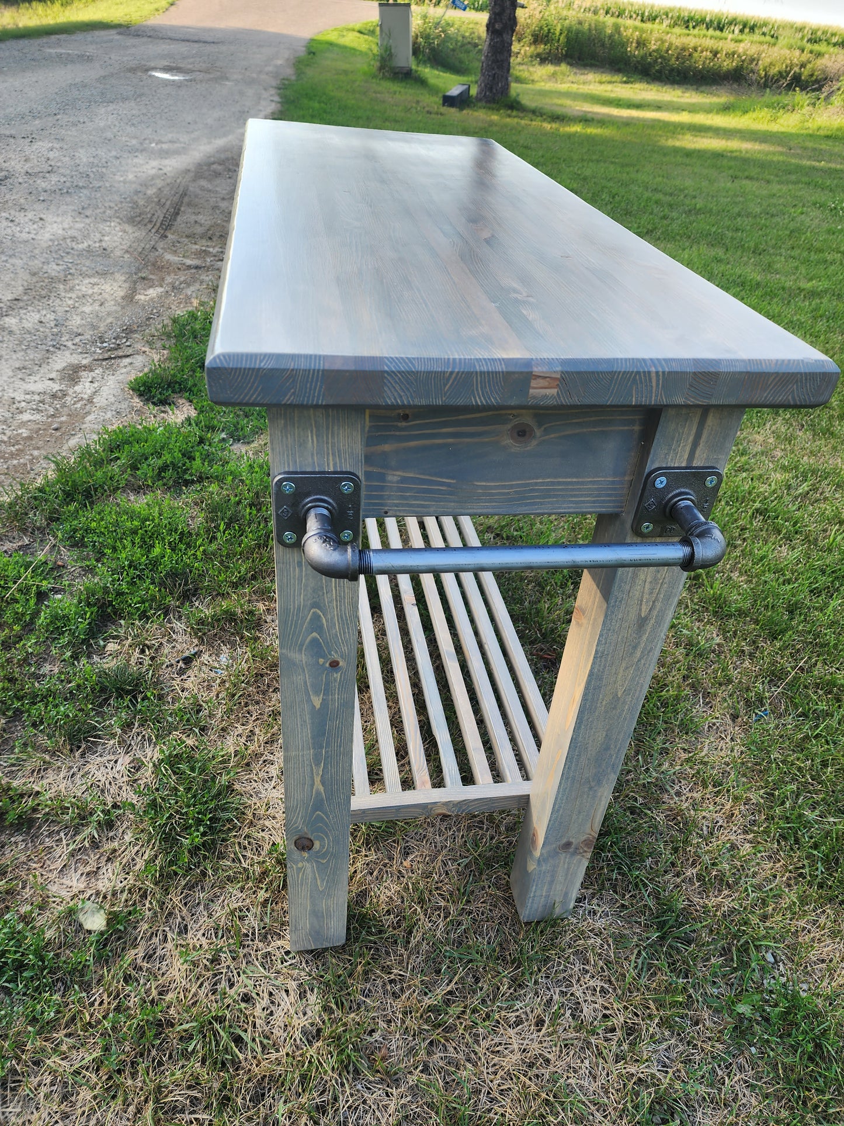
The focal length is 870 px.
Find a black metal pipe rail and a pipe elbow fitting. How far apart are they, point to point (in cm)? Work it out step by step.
Black metal pipe rail: at (524, 557), depth ~ 80.6 cm
Pipe elbow fitting: at (698, 536), depth ~ 83.1 cm
Offset across the image ~ 17.0 cm
Depth offset = 83.1 - 80.6 = 2.5 cm
Distance = sqrt(offset across the image**2 + depth offset**2) = sqrt(17.0**2 + 2.5**2) = 17.2 cm
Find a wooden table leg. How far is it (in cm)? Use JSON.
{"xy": [318, 687], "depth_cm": 93.9}
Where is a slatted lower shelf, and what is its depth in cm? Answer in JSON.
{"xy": [441, 688], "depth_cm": 167.5}
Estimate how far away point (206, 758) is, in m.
1.43
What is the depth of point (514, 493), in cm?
87.0
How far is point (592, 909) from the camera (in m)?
1.31
